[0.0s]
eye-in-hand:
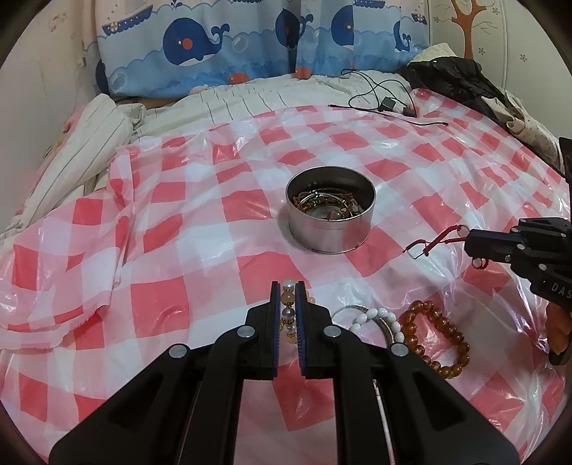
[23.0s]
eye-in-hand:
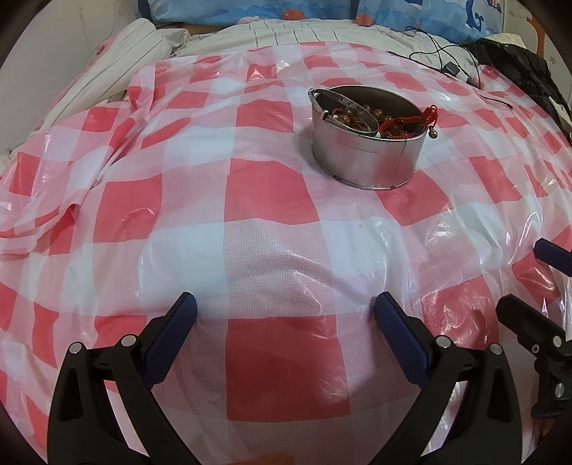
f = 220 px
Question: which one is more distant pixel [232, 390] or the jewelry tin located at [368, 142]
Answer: The jewelry tin located at [368, 142]

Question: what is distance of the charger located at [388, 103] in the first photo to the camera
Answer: ~57 cm

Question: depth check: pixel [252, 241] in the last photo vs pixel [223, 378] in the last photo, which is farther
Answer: Pixel [252, 241] in the last photo

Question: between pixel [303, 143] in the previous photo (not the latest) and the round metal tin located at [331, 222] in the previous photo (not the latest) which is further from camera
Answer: Pixel [303, 143] in the previous photo (not the latest)

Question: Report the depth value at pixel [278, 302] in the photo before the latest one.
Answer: ~10 cm

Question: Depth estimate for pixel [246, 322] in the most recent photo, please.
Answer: ~10 cm

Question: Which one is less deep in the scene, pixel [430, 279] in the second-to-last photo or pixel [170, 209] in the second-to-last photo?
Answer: Pixel [430, 279] in the second-to-last photo

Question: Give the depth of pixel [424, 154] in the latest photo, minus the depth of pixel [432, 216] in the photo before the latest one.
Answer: -6 cm

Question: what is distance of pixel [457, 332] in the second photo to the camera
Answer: ~9 cm

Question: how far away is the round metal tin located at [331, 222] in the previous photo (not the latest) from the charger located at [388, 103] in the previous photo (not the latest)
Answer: ~63 cm

